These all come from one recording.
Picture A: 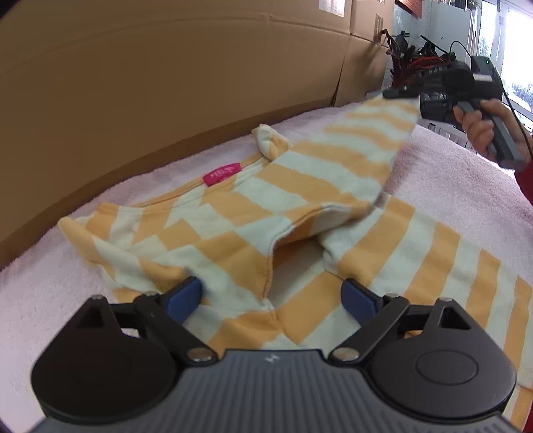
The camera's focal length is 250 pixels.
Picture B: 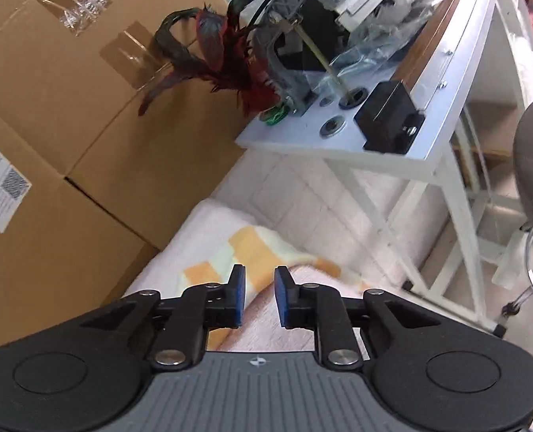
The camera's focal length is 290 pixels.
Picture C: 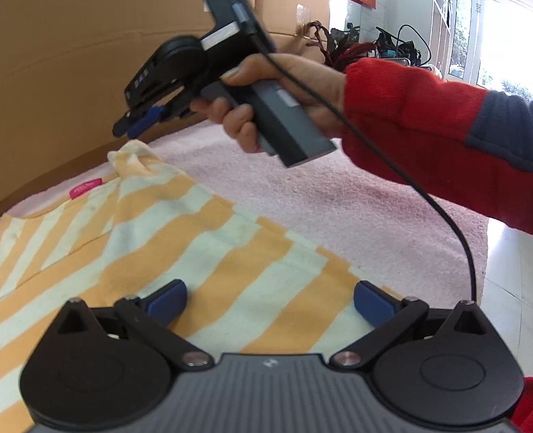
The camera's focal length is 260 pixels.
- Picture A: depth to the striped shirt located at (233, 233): 14.3 centimeters
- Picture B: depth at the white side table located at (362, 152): 22.0 centimeters
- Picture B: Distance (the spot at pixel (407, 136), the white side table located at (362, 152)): 4.2 centimeters
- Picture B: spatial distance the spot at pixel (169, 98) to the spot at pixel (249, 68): 11.6 centimeters
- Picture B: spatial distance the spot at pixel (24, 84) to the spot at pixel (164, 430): 39.4 centimeters
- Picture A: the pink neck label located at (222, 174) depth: 23.5 centimeters
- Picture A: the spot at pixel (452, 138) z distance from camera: 45.3 centimeters
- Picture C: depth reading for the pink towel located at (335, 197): 24.0 centimeters
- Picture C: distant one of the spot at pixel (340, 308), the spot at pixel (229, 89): The spot at pixel (229, 89)
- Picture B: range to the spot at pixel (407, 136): 18.7 centimeters
